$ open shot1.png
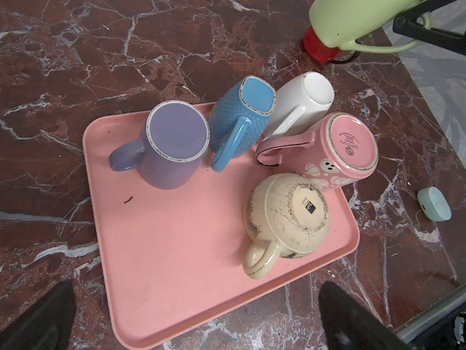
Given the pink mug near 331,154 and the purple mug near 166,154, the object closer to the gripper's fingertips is the purple mug.
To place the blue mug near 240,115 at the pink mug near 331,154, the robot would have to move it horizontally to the right in the image.
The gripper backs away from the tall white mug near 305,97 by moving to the left.
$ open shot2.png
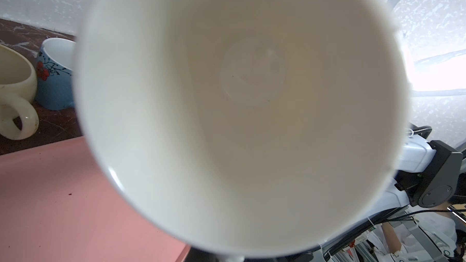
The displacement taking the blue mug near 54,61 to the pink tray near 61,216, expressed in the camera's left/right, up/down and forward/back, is 1.7 inches right, 8.0 inches down and 1.3 inches back.
